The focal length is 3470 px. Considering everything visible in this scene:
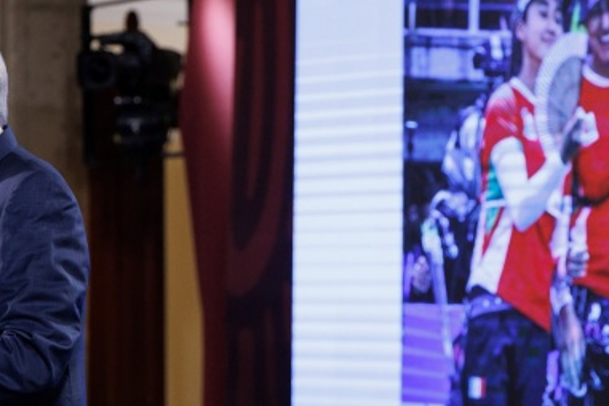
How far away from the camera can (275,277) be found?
27.5 ft

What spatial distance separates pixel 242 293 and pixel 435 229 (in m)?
0.98

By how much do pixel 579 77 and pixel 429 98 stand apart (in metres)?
0.53

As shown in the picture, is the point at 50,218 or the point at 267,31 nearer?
the point at 50,218

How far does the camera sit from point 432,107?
7.68m

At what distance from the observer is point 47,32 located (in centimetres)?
1166

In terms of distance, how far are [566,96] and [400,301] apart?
2.36ft

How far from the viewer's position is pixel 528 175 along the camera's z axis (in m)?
7.38

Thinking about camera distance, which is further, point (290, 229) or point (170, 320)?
point (170, 320)

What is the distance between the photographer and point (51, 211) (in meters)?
5.24

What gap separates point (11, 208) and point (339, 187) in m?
2.82

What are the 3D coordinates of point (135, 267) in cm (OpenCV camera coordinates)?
(-68, 26, 1388)

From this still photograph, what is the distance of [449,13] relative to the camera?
25.1 feet

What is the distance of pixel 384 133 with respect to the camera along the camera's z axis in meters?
7.81

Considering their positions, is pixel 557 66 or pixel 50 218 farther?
pixel 557 66

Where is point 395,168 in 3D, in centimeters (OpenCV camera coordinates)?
(20, -8, 778)

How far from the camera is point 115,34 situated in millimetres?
12081

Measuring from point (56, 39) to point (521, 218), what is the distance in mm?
4545

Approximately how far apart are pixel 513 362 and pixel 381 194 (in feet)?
1.93

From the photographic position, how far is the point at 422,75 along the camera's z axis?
7.72 meters

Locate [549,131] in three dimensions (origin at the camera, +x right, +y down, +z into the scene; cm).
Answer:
(51, -15, 732)

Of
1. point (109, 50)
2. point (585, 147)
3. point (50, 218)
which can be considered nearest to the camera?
point (50, 218)

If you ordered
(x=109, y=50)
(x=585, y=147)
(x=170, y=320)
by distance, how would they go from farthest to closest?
(x=170, y=320) > (x=109, y=50) > (x=585, y=147)
